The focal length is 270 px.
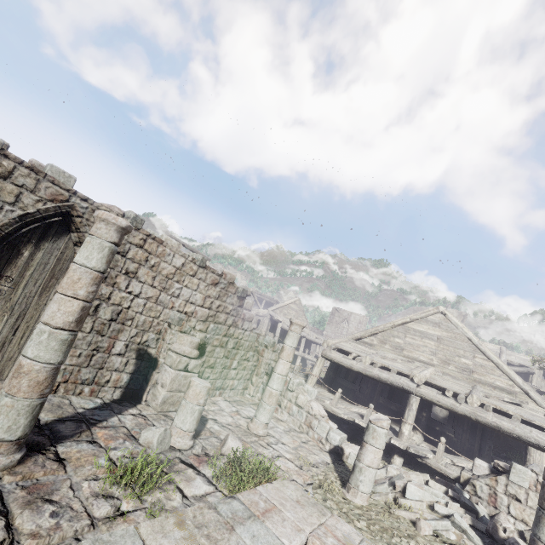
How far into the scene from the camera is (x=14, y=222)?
555 centimetres

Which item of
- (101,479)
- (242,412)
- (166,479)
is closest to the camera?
(101,479)

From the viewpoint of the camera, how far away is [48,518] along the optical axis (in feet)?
11.1

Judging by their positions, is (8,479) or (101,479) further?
(101,479)

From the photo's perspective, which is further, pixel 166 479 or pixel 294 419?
pixel 294 419

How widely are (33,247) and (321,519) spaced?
26.9ft

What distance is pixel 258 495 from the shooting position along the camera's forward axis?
204 inches

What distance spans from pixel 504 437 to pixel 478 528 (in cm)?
2006

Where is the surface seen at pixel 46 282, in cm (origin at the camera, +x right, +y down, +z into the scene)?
(-522, 23, 629)

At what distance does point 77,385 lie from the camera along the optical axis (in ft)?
22.4

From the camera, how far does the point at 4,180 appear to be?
5.33 meters

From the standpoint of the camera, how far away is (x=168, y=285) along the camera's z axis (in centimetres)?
842

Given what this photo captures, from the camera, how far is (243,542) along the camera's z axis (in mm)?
3859

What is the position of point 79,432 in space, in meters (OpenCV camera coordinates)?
(-3.82, 3.17, 5.40)

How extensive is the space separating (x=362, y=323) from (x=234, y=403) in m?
37.6

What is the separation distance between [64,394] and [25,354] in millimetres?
3442

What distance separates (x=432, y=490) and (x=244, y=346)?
7.52 metres

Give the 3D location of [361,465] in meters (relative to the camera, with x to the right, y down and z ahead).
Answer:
(2.33, 5.04, 7.12)

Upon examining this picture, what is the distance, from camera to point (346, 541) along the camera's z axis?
4.81 meters

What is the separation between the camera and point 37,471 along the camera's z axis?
13.2ft

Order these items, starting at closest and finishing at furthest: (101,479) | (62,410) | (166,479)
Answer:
(101,479) → (166,479) → (62,410)

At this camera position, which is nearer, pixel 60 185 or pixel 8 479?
pixel 8 479

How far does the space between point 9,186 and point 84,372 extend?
4.54m
